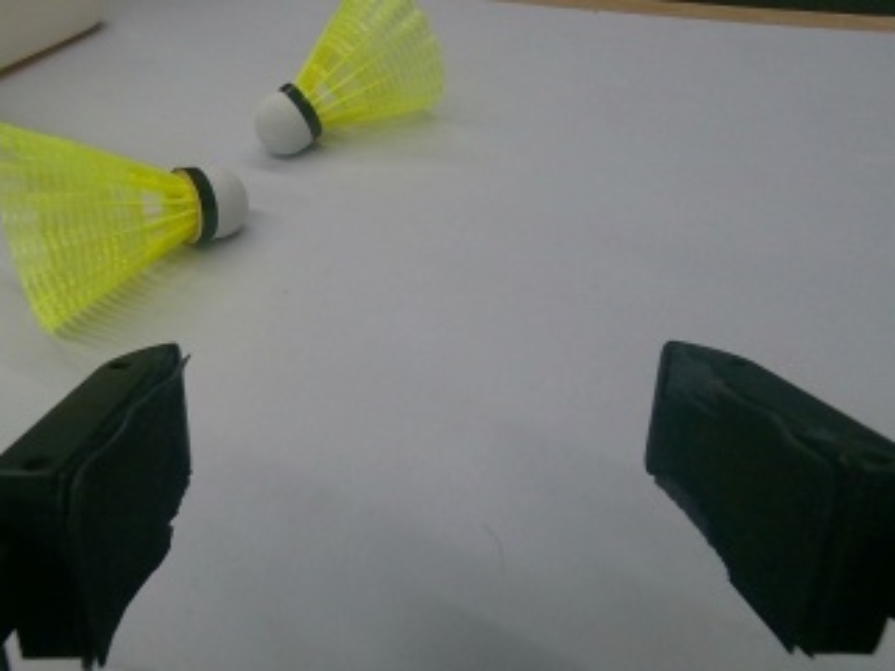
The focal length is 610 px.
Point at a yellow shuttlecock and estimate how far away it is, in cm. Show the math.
Pixel: (102, 211)
Opposite edges: (87, 307), (120, 157)
Size in the image = √((120 − 87)² + (307 − 157)²) = 154 px
True size ≈ 5.0 cm
Depth = focal length × true size ÷ size in the image = 610 × 5.0 ÷ 154 = 19.8 cm
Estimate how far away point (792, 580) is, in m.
0.070
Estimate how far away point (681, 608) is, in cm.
12.7
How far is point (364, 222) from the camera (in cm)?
23.2
